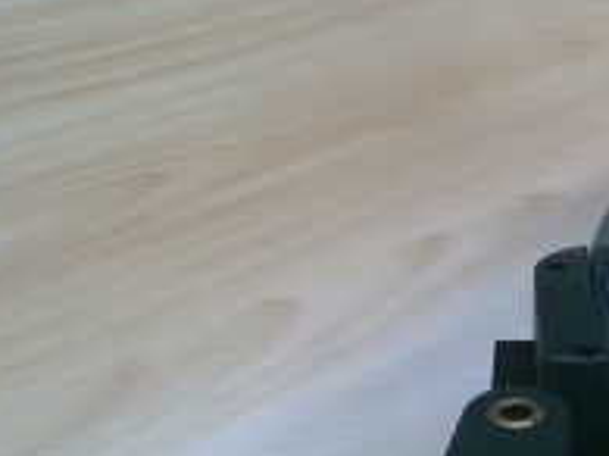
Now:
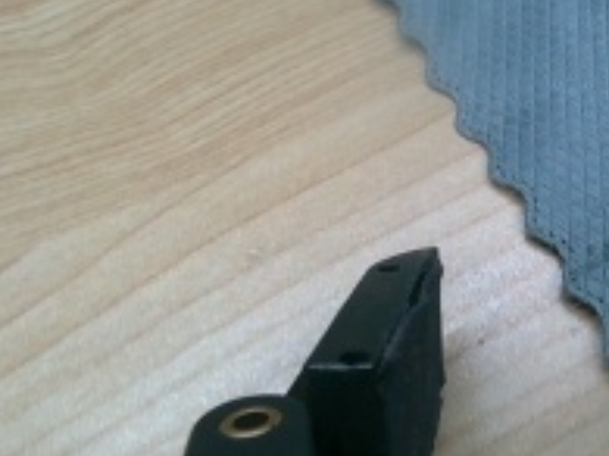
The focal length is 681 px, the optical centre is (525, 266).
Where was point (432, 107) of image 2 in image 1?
out of view
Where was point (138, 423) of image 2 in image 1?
out of view
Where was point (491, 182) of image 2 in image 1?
out of view
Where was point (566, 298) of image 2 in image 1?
out of view
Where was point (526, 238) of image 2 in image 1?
out of view
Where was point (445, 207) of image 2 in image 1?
out of view
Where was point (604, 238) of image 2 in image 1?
out of view
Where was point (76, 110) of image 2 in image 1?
out of view
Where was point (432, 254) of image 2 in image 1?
on the gripper
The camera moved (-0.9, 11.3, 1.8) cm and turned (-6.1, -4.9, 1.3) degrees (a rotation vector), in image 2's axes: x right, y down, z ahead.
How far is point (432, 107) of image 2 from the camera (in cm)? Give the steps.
Match in image 1: out of view, so can't triangulate
Depth: about 13.4 cm
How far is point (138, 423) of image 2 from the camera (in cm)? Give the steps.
Match in image 1: out of view, so can't triangulate
Depth: about 10.5 cm
